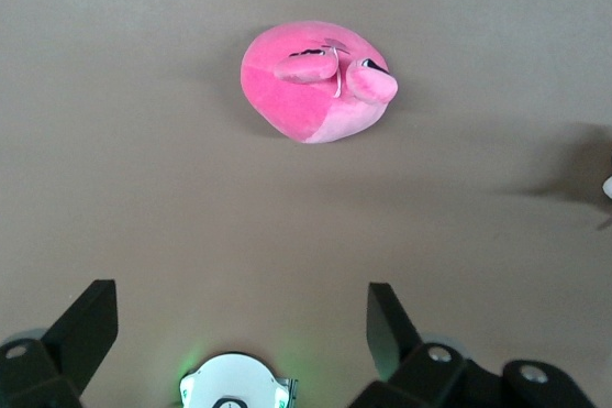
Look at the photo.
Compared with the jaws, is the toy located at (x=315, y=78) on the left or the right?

Right, I think.

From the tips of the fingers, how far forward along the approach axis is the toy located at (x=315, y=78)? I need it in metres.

The toy located at (x=315, y=78) is 0.271 metres ahead.

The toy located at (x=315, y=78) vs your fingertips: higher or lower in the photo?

In the photo, the toy located at (x=315, y=78) appears higher than the fingertips.

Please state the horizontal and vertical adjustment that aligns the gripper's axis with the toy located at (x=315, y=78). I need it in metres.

Move the gripper 0.057 metres right and 0.109 metres up.

